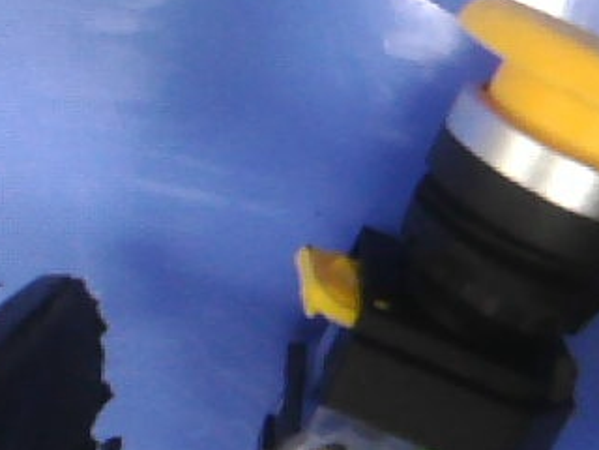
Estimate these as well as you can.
Q: What's the camera's distance to the spot at pixel (465,214) in centimeters? Format: JSON
A: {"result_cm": 11.2}
Q: dist the spot at pixel (236,420) to the button near (515,272) in centimeters? Format: JSON
A: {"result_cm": 5.7}
Q: Please determine how far apart the spot at pixel (588,272) and the spot at pixel (319,302) are. Report lengths in centimeters. Format: JSON
A: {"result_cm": 3.3}
